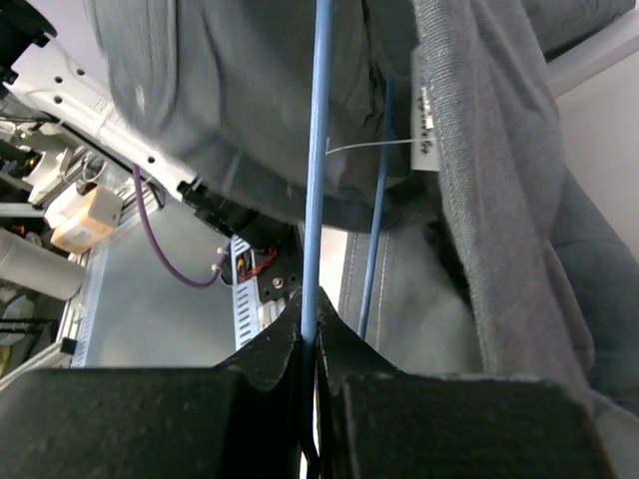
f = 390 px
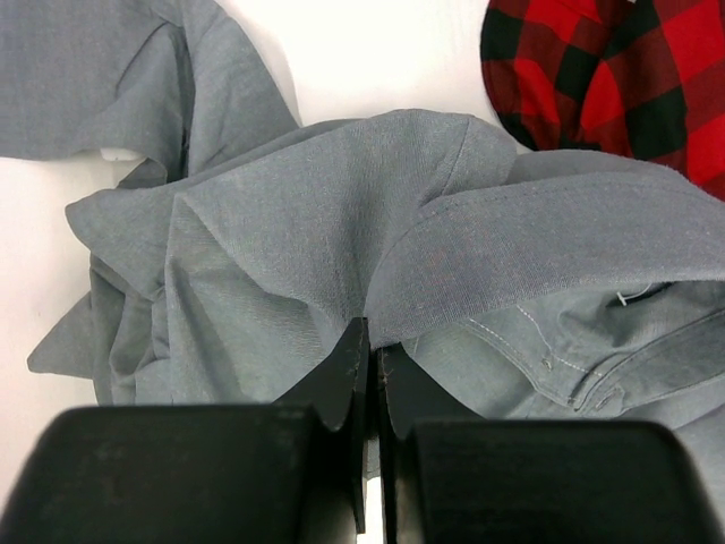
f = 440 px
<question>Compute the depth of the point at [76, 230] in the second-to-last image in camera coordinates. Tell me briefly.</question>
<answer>About 83.6cm from the camera.</answer>
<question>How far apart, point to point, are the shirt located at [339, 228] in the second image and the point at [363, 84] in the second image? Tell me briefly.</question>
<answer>I get 17.4cm.</answer>
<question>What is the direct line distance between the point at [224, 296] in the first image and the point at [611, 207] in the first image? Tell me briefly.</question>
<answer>My estimate is 44.9cm.</answer>
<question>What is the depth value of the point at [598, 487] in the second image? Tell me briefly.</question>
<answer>3.0cm from the camera.</answer>
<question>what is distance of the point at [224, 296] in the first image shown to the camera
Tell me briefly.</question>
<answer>It's roughly 54.4cm from the lens.</answer>
